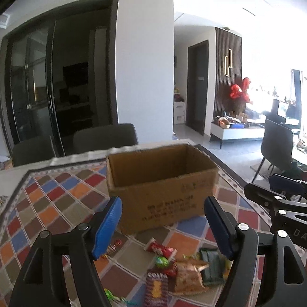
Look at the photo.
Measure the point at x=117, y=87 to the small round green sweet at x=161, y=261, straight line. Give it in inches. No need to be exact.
56 inches
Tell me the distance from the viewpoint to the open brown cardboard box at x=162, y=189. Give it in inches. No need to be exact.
10 inches
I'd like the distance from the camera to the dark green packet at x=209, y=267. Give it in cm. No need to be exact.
21 centimeters
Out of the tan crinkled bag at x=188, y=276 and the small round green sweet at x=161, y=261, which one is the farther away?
the small round green sweet
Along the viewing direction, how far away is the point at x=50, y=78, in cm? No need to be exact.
113 centimeters
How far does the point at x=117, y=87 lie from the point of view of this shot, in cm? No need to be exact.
130 centimeters
